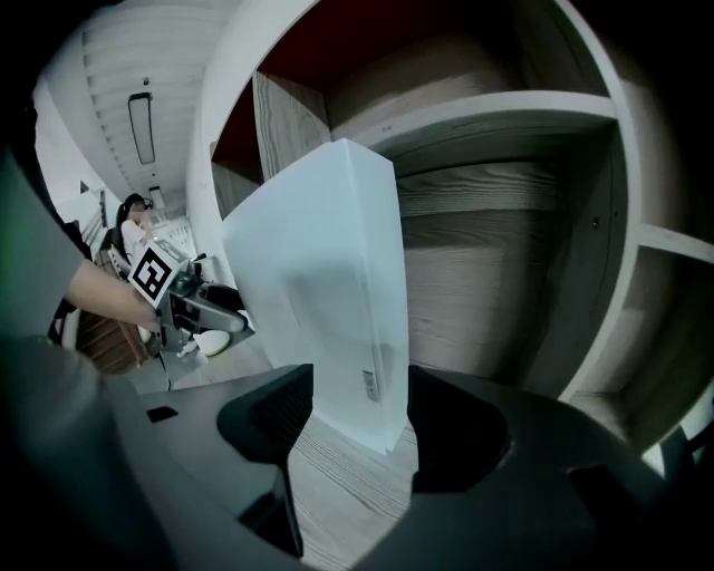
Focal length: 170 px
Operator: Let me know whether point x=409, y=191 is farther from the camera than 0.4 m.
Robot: No
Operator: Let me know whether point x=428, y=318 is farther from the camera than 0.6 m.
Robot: No
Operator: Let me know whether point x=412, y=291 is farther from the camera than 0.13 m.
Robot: Yes
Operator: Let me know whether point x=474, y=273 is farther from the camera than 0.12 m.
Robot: Yes
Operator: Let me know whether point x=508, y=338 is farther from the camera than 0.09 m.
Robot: Yes
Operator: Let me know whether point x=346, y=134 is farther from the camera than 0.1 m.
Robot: Yes
